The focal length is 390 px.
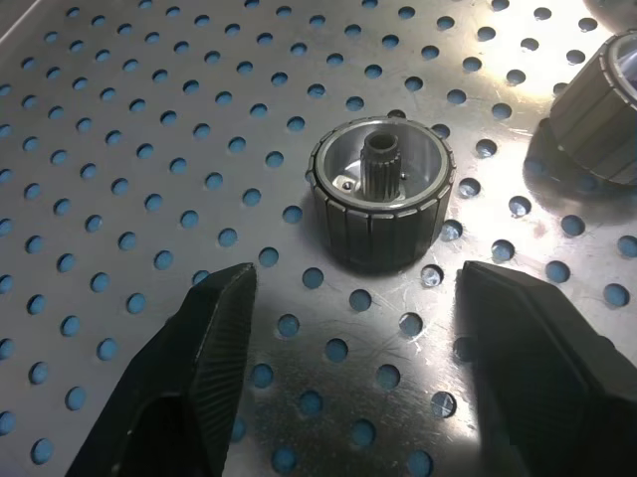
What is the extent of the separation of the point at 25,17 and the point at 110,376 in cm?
17.1

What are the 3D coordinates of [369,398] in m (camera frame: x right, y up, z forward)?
(0.012, -0.039, 0.098)

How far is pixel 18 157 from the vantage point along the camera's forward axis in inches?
5.78

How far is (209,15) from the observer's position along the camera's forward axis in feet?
0.525

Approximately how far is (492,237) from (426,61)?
0.069 metres

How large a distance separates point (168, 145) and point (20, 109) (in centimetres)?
7.4

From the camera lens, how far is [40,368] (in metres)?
0.113

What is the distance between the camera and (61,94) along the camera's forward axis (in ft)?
0.513

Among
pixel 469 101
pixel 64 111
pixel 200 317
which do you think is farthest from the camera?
pixel 64 111

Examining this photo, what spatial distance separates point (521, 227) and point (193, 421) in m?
0.097

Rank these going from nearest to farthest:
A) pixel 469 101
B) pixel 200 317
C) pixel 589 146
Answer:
pixel 200 317
pixel 589 146
pixel 469 101

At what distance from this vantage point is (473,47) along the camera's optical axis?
5.36 inches

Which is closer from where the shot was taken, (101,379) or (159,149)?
(101,379)

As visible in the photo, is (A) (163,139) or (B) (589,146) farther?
(A) (163,139)

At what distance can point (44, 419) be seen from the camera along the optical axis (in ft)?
0.354

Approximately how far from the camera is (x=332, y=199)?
0.309 ft

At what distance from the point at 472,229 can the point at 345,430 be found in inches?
2.55

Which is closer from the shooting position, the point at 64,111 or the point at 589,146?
the point at 589,146

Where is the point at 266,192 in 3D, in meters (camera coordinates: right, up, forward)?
(-0.017, 0.016, 0.125)

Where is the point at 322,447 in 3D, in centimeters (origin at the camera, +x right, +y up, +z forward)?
(0.1, -5.0, 9.5)

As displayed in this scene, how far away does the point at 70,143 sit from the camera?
146 millimetres

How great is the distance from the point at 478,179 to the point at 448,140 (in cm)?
1.6

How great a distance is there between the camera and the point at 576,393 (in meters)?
0.061
